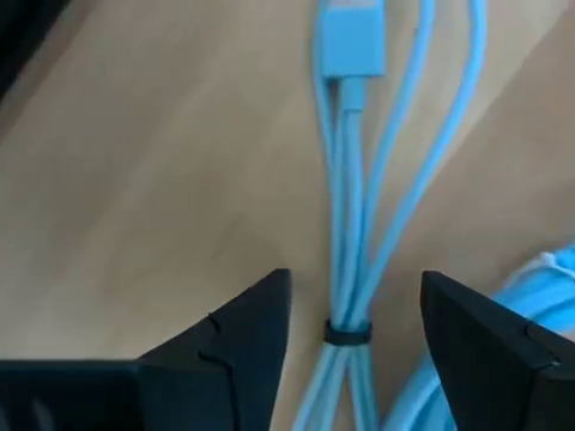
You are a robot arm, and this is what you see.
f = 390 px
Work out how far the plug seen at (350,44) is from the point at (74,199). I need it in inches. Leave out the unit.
3.0
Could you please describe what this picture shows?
A black two-fingered gripper is positioned around a bundled light blue cable on a tan surface, with another bundle of blue cable at the right edge.
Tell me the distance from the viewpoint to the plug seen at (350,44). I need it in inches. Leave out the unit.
3.6
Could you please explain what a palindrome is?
A palindrome is a word or phrase that reads the same forwards and backwards, such as "level".
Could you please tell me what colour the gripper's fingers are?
Black
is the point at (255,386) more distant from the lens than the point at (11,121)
nope
